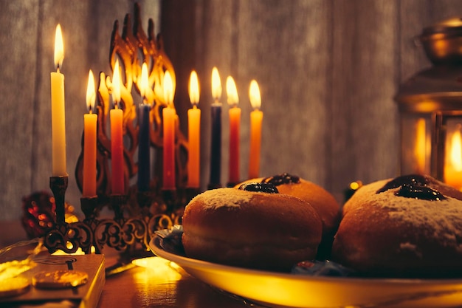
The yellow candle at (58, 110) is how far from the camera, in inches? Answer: Roughly 24.2 in from the viewpoint.
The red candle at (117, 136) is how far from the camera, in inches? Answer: Roughly 26.0 in from the viewpoint.
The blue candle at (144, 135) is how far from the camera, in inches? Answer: Roughly 27.0 in from the viewpoint.
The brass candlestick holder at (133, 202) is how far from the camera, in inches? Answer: Roughly 28.4 in from the viewpoint.
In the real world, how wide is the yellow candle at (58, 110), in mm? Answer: That'd be about 9 mm.
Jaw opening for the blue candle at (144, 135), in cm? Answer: 0.9 cm wide.
